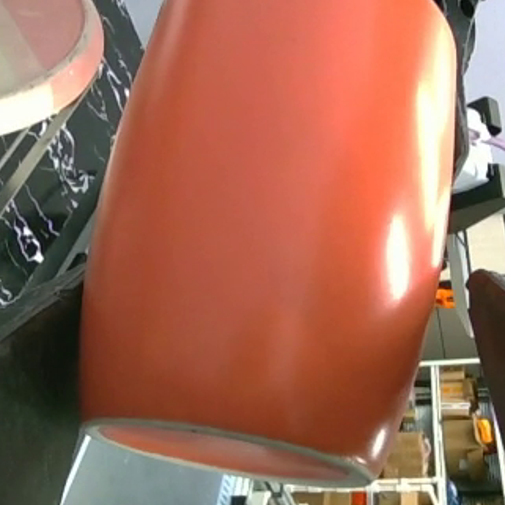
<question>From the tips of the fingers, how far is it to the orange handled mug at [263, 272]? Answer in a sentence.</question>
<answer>I estimate 49 mm.</answer>
